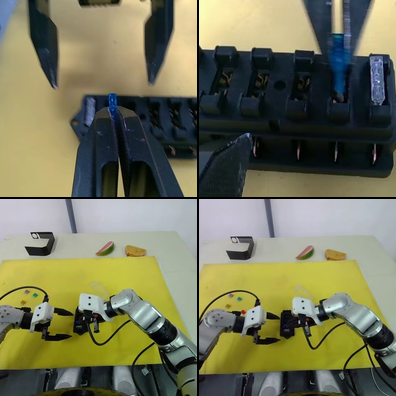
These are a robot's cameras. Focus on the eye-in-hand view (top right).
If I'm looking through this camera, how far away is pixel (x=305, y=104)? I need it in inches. About 4.1 in.
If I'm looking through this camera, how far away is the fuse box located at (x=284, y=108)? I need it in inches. About 4.2 in.
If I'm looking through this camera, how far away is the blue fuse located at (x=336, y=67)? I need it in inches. About 4.2 in.
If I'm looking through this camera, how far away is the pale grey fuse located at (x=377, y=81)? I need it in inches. About 4.2 in.
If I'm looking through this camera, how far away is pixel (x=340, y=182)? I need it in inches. About 4.6 in.
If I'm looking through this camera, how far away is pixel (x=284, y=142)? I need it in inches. About 4.4 in.
